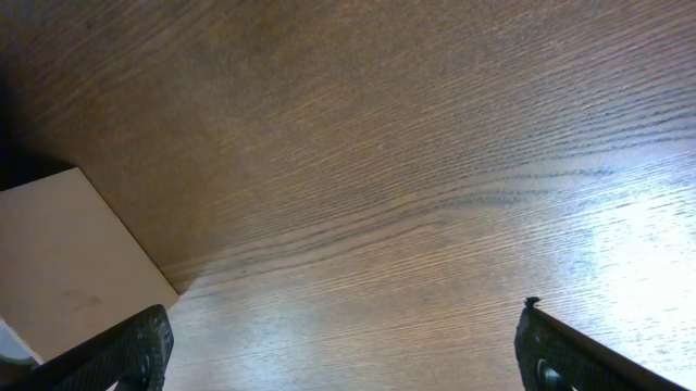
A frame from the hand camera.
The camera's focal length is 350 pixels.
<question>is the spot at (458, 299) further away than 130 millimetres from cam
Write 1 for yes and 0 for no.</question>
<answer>1</answer>
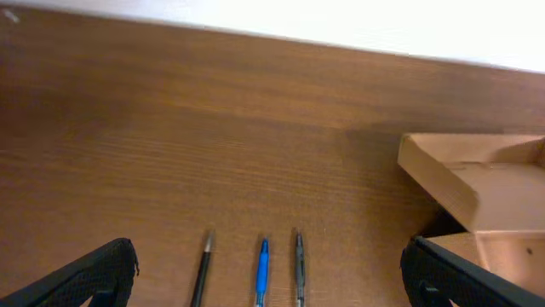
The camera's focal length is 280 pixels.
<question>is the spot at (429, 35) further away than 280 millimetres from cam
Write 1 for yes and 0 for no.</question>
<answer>1</answer>
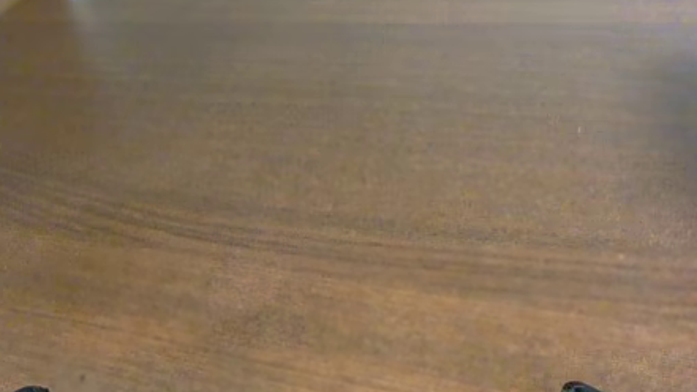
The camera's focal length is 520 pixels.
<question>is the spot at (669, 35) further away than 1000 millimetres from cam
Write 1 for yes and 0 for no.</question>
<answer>0</answer>
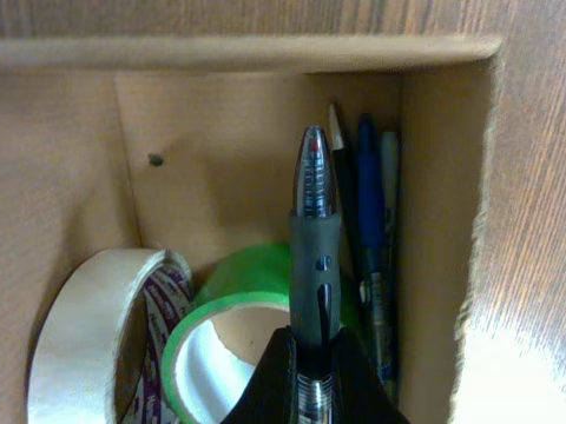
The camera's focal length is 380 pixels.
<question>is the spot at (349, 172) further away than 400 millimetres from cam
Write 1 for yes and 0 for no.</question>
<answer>0</answer>
